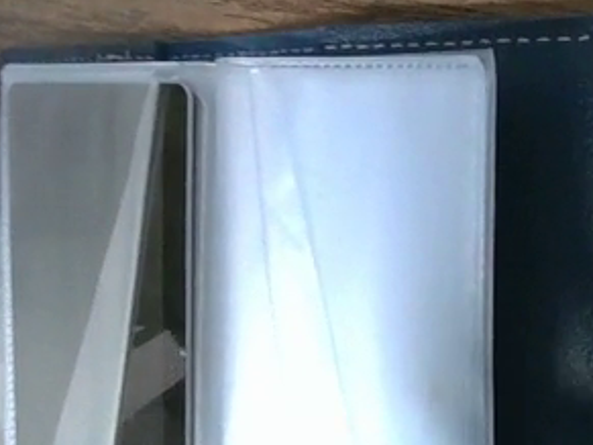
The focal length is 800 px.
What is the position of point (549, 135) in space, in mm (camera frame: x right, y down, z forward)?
(33, -11, 101)

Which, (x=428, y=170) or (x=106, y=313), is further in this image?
(x=106, y=313)

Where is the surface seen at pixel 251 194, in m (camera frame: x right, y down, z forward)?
(-0.007, -0.004, 0.132)

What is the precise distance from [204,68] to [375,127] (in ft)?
0.130

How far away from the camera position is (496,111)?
100mm

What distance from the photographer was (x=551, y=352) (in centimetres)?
10.3

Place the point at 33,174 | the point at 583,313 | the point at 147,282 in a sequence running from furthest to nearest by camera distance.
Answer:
1. the point at 33,174
2. the point at 147,282
3. the point at 583,313

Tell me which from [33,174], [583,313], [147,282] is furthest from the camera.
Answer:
[33,174]

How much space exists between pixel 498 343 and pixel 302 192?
38mm

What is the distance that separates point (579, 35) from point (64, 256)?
0.365 feet

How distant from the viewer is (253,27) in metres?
0.147

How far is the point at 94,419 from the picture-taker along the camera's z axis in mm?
165

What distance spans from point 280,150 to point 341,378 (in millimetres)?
37

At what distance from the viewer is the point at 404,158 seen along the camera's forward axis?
10.9 centimetres

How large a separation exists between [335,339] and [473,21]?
5.2 cm

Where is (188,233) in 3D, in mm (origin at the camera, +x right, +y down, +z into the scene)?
(-18, 2, 144)

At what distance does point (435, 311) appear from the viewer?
10.8cm

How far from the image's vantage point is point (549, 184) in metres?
0.101

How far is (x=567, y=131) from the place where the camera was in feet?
0.327

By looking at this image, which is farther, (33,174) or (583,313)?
(33,174)

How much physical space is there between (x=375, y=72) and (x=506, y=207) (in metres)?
0.026

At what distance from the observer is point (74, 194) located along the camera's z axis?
0.164 meters
